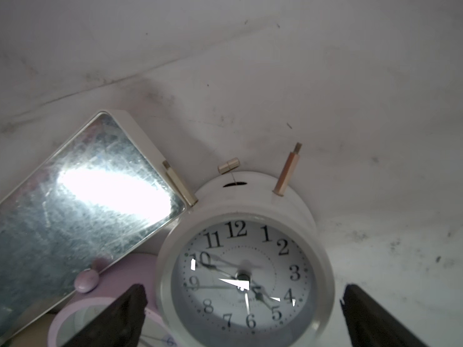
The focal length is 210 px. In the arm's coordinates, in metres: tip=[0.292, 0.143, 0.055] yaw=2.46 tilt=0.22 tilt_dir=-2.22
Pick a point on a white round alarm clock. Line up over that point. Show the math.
White round alarm clock: at (245, 276)
Spot straight below the gripper: (244, 284)
Offset right in the image ≈ 0.000 m
Offset up in the image ≈ 0.004 m
Image right, in the arm's axes = (cos(yaw), sin(yaw)) = (cos(2.46), sin(2.46)) = (-0.777, 0.630)
Image up, in the arm's axes = (-sin(yaw), cos(yaw)) = (-0.630, -0.777)
Move = offset right · image right + offset up · image up = 0.000 · (-0.777, 0.630) + 0.004 · (-0.630, -0.777) = (-0.003, -0.003) m
Goal = tip + move = (0.292, 0.143) + (-0.003, -0.003) = (0.289, 0.140) m
Length of the move = √((-0.003)² + (-0.003)²) = 0.004 m
Lined up before moving (within 0.02 m)? 0.004 < 0.02, so yes
